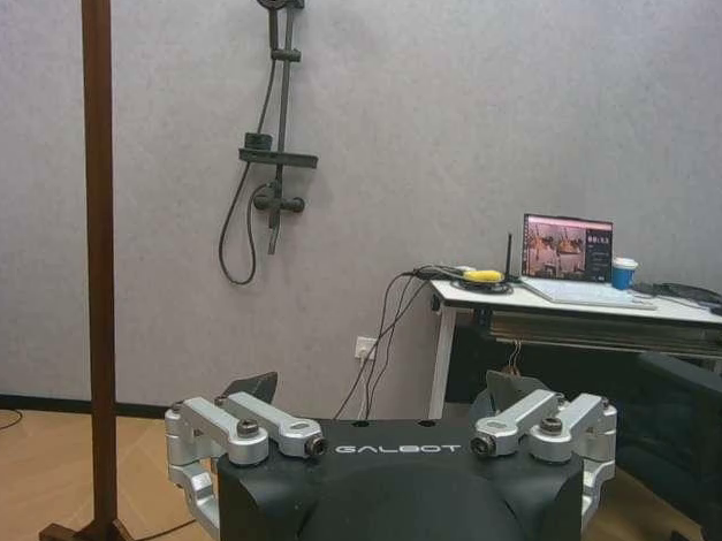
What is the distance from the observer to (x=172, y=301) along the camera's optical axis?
182.2 centimetres

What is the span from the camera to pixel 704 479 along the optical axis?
919 millimetres

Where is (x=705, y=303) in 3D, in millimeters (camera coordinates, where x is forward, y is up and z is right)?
(1573, -115, 1203)

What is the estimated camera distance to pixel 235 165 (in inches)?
68.50

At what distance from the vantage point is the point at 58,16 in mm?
1640

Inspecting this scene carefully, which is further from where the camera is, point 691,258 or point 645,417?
point 691,258

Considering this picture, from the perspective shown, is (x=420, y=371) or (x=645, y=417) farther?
(x=420, y=371)

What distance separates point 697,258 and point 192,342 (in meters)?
2.10

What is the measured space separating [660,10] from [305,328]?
5.922 ft

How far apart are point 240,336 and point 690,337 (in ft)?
5.36

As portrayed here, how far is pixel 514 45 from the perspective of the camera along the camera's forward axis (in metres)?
1.70

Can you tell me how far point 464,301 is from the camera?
131.7cm

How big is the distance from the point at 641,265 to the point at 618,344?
61.0 cm

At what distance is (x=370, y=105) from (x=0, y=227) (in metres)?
1.51

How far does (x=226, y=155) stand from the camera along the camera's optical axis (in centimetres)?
173.5

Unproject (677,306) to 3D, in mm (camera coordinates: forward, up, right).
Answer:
(1526, -123, 1073)

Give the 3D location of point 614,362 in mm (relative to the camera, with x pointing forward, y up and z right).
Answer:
(1521, -309, 855)

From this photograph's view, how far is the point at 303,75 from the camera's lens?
5.563 ft

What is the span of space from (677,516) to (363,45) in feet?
6.72

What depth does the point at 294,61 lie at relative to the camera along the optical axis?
5.354 feet
